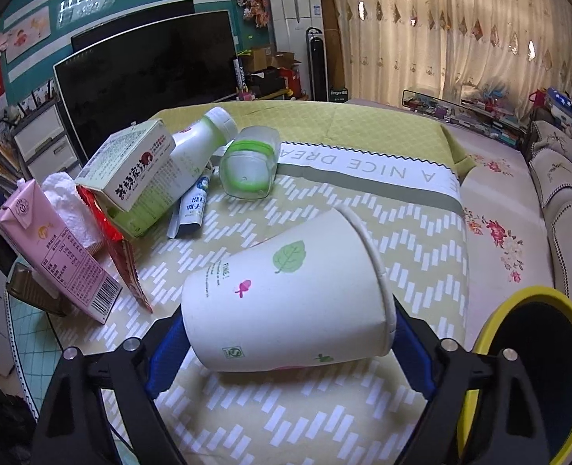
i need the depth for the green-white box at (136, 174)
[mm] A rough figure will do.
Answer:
148
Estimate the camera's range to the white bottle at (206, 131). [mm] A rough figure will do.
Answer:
203
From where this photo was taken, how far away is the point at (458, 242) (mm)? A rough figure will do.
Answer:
156
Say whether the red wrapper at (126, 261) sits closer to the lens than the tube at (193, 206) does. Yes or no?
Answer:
yes
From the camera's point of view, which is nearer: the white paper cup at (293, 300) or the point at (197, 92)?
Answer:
white paper cup at (293, 300)
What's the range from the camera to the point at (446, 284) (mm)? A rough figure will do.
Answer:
135
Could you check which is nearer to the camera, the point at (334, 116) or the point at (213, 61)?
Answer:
point at (334, 116)
